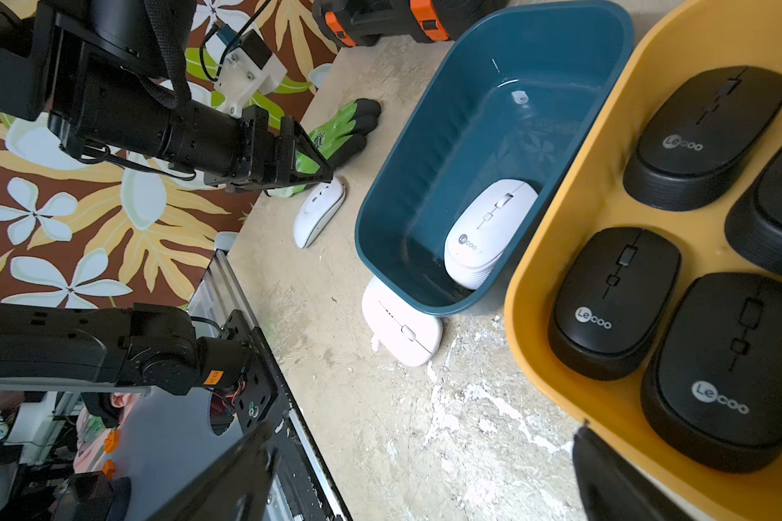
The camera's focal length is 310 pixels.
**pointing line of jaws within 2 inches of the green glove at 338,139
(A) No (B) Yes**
(A)

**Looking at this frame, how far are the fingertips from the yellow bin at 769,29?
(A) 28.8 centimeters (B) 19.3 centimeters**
(A)

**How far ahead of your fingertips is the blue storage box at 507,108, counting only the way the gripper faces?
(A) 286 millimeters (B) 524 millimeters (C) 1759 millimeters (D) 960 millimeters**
(A)

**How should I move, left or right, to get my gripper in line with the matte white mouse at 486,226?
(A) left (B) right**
(B)

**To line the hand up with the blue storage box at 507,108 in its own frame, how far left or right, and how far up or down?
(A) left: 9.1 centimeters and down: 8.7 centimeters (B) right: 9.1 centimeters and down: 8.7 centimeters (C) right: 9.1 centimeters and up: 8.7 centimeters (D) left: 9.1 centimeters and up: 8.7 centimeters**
(C)

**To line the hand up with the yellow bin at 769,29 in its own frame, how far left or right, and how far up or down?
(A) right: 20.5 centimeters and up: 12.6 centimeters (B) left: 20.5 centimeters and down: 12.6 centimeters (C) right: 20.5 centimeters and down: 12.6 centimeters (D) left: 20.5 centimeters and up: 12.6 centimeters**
(A)

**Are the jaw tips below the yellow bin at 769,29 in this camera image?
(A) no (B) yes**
(B)

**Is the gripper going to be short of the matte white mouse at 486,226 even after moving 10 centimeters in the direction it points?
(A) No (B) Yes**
(B)

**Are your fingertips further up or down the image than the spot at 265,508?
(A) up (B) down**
(A)

